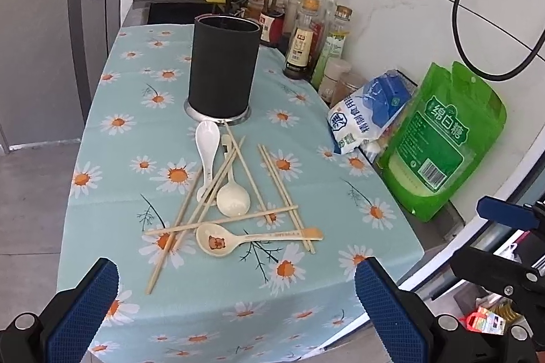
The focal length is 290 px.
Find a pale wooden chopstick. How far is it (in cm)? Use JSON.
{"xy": [263, 150], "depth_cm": 44.3}
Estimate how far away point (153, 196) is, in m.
0.35
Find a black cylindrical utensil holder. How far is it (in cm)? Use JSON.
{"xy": [226, 43], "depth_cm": 38.3}
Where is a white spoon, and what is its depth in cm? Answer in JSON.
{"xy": [208, 133], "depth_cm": 42.5}
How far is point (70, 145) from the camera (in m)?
1.61
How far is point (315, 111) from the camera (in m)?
0.56
